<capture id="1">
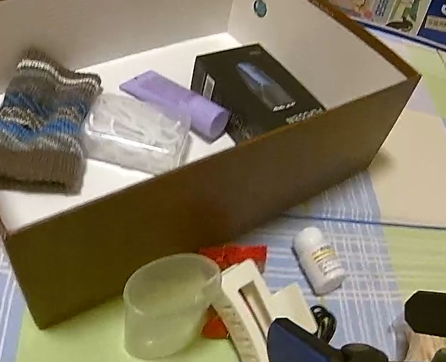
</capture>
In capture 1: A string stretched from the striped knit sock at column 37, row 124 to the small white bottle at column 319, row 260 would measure 0.254 m.
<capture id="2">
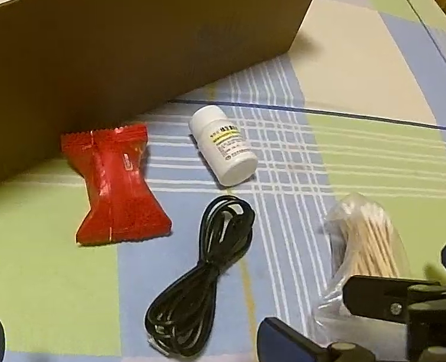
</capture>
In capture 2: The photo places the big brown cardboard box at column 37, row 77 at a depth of 0.191 m.
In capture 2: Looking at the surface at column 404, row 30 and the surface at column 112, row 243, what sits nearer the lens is the surface at column 112, row 243.
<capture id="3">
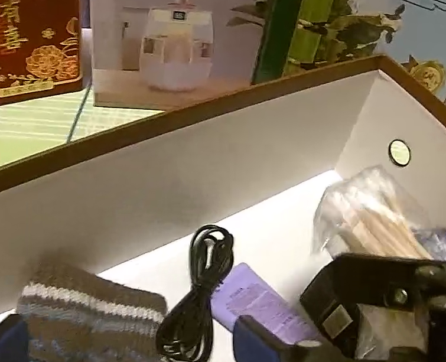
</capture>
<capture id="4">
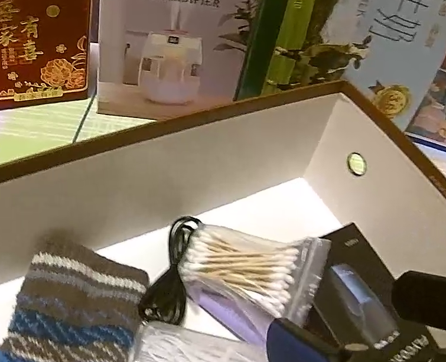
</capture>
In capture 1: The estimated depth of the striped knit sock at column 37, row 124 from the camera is 0.348 m.
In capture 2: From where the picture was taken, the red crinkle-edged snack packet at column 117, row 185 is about 0.223 m away.
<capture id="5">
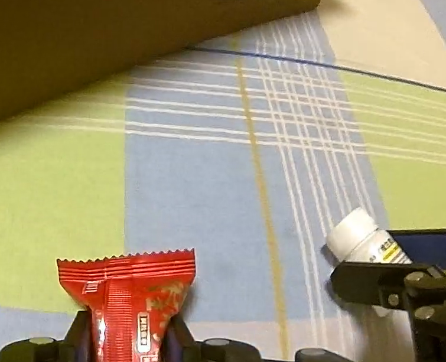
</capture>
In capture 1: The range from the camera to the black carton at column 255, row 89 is 0.394 m.
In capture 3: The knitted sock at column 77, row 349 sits 0.204 m from the camera.
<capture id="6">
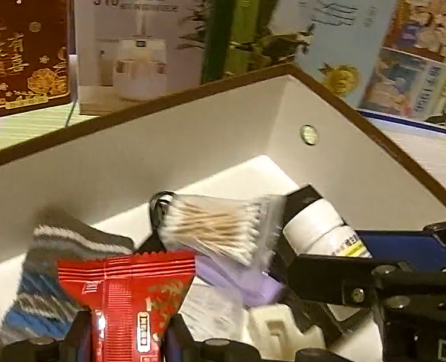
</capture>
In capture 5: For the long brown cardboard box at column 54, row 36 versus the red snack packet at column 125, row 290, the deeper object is the long brown cardboard box.
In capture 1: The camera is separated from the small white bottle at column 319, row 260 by 0.320 m.
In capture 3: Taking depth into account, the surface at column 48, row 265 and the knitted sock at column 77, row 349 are 0.047 m apart.
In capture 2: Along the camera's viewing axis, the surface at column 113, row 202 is 0.222 m out.
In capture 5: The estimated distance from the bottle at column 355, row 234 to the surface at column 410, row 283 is 0.048 m.
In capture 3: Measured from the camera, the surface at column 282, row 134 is 0.276 m away.
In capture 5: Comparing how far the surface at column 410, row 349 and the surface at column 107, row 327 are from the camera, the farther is the surface at column 410, row 349.
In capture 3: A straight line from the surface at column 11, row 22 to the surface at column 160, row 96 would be 0.139 m long.
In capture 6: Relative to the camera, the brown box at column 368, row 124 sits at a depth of 0.364 m.
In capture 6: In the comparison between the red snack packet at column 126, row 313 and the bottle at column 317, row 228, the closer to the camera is the red snack packet.
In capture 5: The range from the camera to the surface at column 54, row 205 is 0.193 m.
